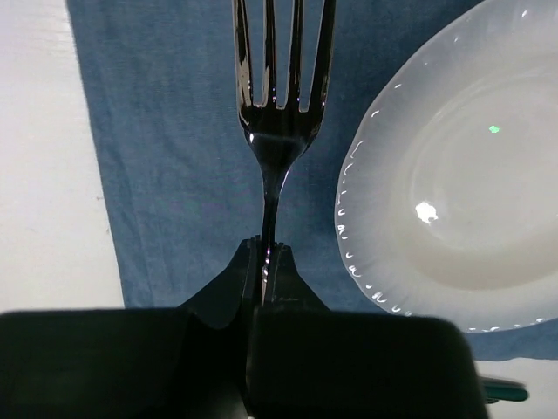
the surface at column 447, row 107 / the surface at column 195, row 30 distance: 13.5 cm.
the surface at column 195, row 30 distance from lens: 17.2 cm.
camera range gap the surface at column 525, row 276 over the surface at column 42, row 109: 3.2 cm.
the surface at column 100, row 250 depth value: 24.7 cm.
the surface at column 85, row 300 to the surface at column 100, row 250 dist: 5.6 cm.
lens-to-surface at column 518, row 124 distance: 19.2 cm.
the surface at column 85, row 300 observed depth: 27.3 cm.
